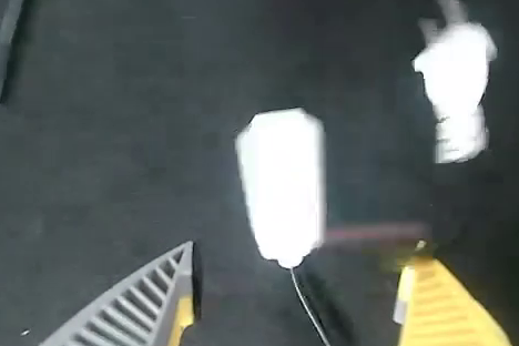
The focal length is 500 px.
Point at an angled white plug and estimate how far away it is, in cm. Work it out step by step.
Location: (453, 63)
Edge pixels: (444, 162), (460, 1)
Span in pixels = sqrt((460 - 444)**2 + (162 - 1)**2) = 162 px
True span ~ 5.8 cm
Distance from the camera = focal length * true span / span in pixels = 500 * 5.8 / 162 = 17.9 cm
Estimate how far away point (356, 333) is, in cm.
21.5
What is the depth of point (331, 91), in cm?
19.1
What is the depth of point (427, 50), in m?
0.18
